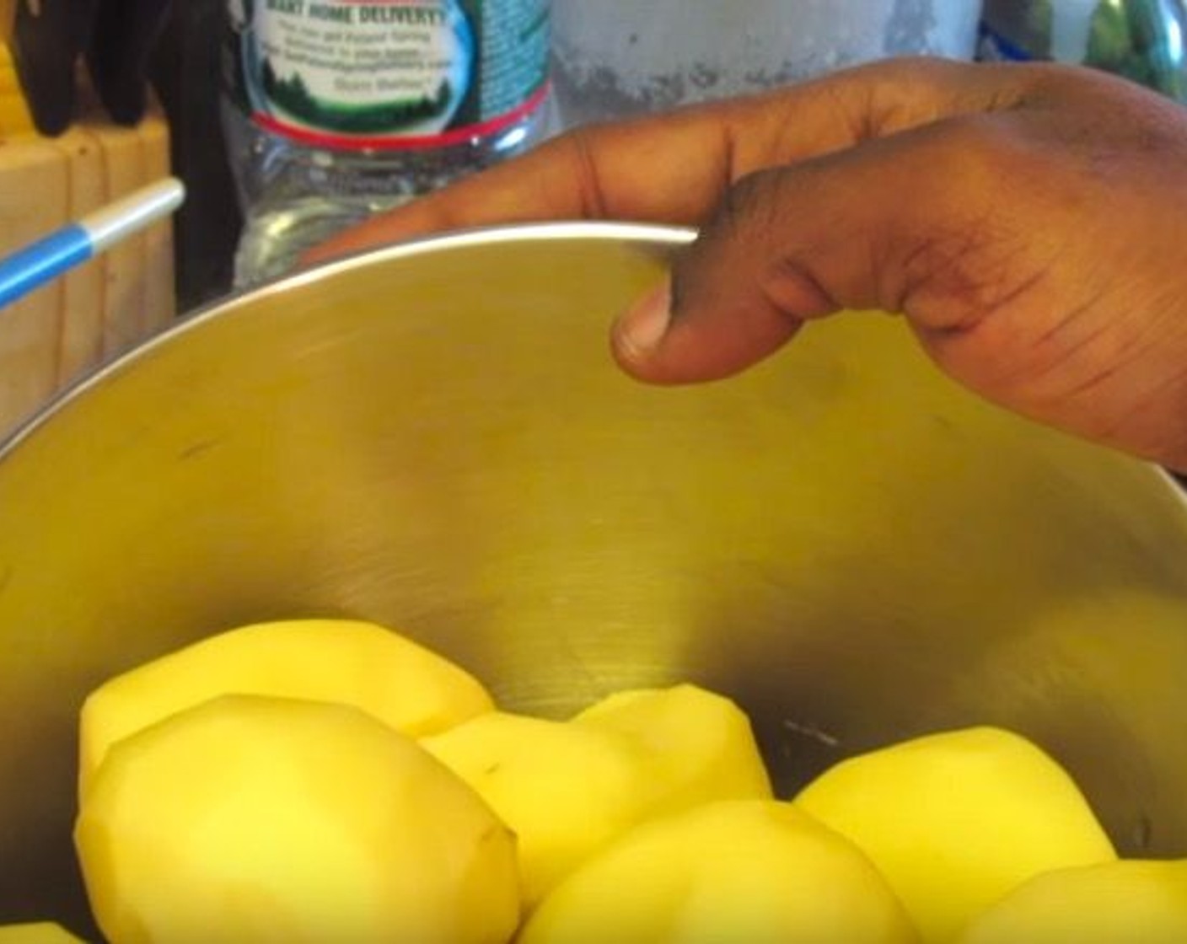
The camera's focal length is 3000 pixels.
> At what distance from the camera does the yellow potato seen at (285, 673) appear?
I'd say 0.562 metres.
